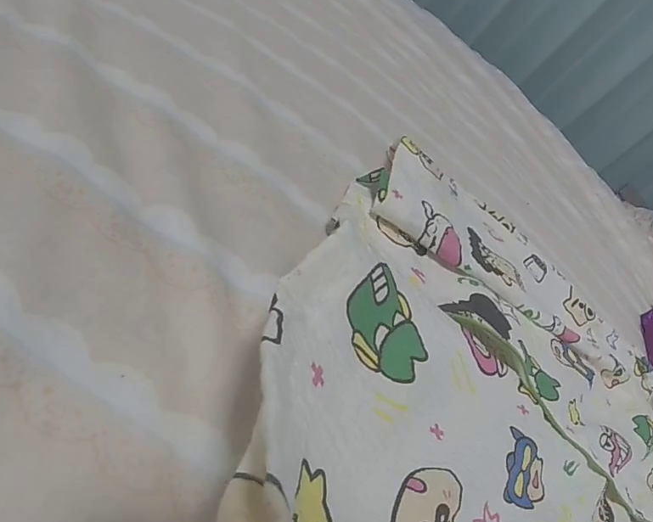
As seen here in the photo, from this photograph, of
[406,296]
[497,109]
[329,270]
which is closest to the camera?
[329,270]

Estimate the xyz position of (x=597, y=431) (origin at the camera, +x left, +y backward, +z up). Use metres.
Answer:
(-0.201, -0.285, -0.109)

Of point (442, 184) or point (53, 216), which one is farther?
point (442, 184)

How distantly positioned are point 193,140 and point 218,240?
0.231 feet

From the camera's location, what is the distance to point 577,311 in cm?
39.1

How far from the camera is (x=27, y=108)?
0.18 meters

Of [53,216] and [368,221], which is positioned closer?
[53,216]

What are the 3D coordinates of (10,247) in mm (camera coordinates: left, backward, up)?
(111, -136, 11)

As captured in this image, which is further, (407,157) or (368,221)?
(407,157)

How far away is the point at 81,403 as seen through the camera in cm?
11.7

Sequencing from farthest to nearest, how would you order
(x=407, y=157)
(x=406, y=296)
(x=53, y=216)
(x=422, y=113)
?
(x=422, y=113) → (x=407, y=157) → (x=406, y=296) → (x=53, y=216)

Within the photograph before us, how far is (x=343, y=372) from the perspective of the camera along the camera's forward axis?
0.535 feet

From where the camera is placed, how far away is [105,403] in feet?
0.40

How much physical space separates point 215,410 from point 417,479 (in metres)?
0.08

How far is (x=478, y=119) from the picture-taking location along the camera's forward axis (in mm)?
636

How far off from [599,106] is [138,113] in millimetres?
1603

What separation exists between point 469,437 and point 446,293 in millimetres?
96

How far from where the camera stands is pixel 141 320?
0.488 ft

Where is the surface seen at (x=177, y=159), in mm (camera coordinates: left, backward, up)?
(71, -216, 53)

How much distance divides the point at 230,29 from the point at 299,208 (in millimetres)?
208

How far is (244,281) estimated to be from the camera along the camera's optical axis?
0.19 metres

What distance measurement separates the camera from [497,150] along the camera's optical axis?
1.925ft

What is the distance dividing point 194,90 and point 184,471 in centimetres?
22.7
